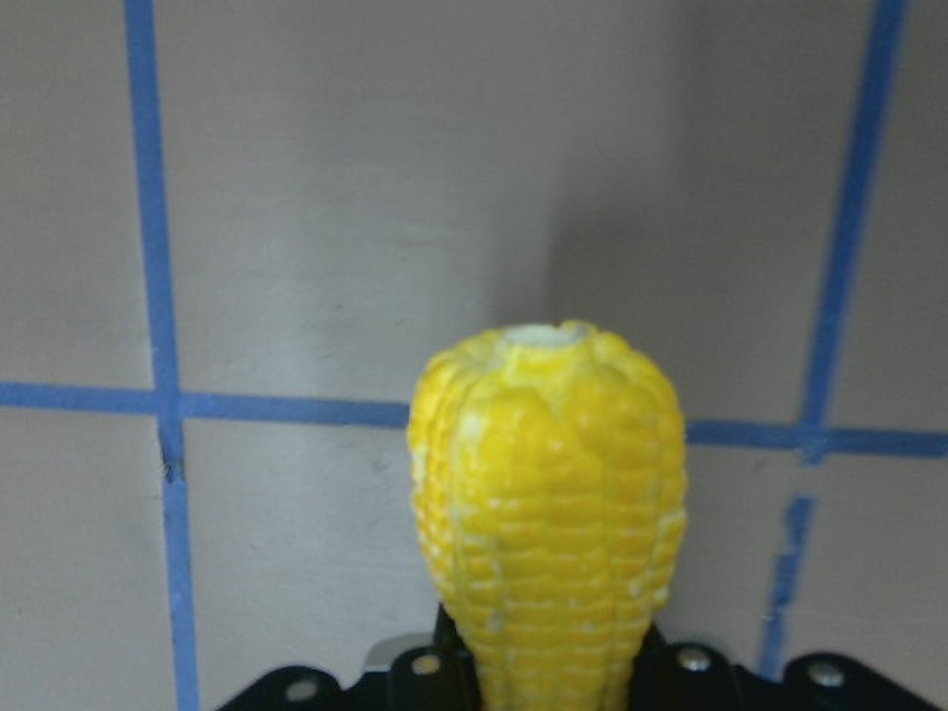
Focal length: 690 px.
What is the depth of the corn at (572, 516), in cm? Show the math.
True size ≈ 4.9 cm
Edges: (417, 522), (683, 512)
Apparent size = sqrt((683 - 417)^2 + (522 - 512)^2) = 266 px
Distance from the camera = focal length * true size / apparent size = 690 * 4.9 / 266 = 12.7 cm
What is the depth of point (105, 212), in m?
0.252
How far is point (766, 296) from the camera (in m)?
0.243
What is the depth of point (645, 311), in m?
0.248
